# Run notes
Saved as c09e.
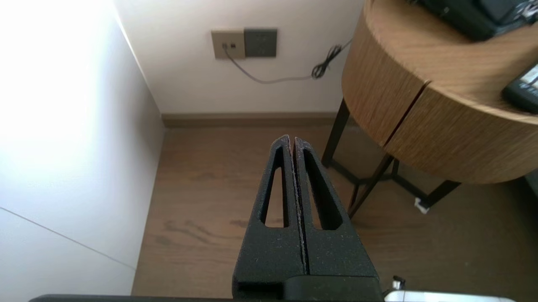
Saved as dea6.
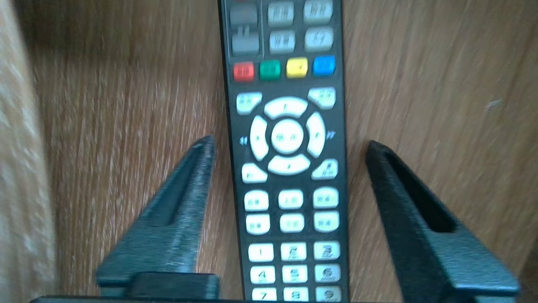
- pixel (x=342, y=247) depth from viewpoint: 5.1 inches.
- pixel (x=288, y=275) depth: 5.4 inches.
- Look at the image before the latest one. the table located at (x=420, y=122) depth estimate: 16.1 inches.
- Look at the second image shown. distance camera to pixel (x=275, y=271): 5.5 inches.
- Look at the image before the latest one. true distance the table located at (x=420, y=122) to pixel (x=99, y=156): 25.7 inches.
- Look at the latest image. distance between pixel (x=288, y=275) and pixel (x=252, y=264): 0.8 inches.
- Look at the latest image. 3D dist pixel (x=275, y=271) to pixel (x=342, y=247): 1.4 inches.
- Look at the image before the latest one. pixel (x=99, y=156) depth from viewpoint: 24.4 inches.
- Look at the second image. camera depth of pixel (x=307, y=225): 4.9 inches.
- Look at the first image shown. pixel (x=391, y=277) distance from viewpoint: 31.4 inches.
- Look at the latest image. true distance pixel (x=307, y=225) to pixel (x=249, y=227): 1.2 inches.
